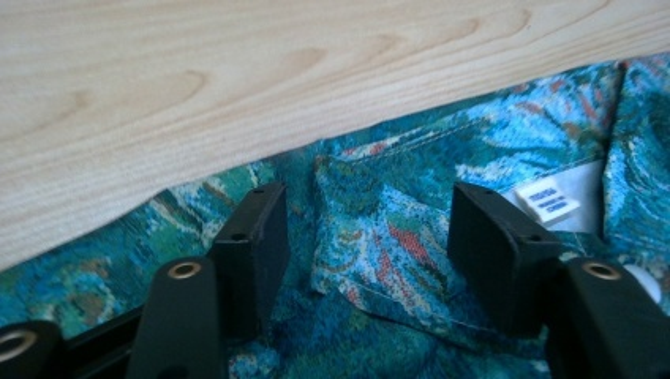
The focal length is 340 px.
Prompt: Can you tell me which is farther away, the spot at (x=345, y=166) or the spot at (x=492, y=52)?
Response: The spot at (x=492, y=52).

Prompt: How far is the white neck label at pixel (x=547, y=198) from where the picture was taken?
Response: 4.7 inches.

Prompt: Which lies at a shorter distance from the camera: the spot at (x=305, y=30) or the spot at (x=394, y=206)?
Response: The spot at (x=394, y=206).

